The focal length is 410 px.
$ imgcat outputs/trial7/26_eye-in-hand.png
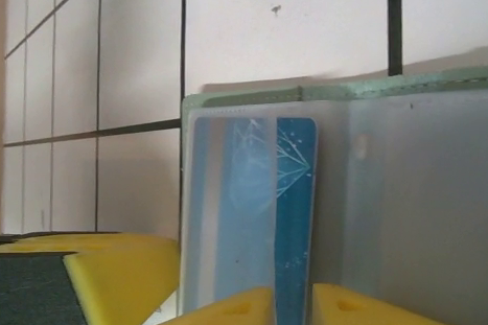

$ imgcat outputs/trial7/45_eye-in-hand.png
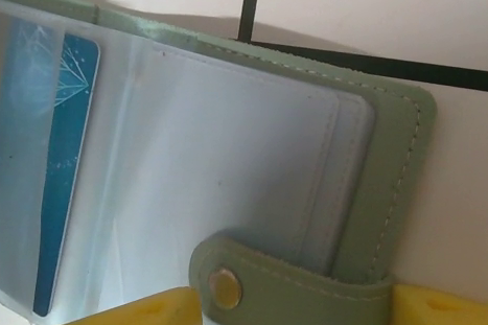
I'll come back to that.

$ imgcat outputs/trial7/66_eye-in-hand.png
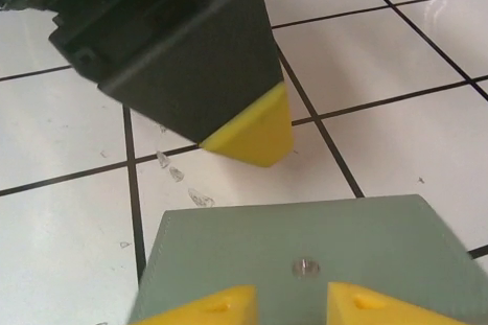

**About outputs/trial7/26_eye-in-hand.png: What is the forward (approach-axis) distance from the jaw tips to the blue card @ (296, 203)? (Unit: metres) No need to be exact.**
Roughly 0.02 m ahead of the tips.

